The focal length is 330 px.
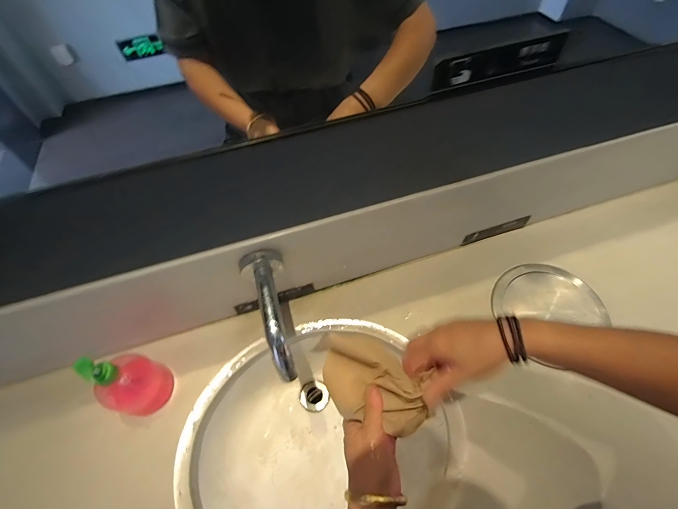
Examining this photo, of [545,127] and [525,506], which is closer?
[525,506]

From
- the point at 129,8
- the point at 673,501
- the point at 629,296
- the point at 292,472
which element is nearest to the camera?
the point at 673,501

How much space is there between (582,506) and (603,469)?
6.1 cm

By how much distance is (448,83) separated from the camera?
0.339m

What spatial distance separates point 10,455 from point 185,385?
1.027 feet

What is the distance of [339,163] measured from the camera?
0.538 m

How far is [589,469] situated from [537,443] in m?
0.071

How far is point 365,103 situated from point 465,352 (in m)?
0.430

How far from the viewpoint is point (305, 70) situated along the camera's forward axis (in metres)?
0.678

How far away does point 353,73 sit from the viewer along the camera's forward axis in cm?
94.1

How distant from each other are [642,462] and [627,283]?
0.346 m

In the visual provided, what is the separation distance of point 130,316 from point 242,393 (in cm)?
27.8

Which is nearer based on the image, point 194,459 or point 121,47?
point 194,459

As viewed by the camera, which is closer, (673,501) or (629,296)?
(673,501)

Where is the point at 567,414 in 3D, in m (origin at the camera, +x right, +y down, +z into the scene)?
(0.353, 0.246, 0.508)

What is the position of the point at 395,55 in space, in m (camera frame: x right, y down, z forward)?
(0.097, -0.339, 0.563)

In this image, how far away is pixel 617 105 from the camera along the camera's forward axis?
1026 mm

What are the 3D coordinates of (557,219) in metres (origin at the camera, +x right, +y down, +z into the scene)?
(0.462, -0.073, 0.699)

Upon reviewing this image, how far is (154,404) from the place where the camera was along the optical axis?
0.517m

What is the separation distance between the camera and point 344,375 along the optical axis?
1.255ft

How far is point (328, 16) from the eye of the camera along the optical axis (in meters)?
0.621

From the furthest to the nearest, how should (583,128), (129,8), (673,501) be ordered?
(129,8)
(583,128)
(673,501)

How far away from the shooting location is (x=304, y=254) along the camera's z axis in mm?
564
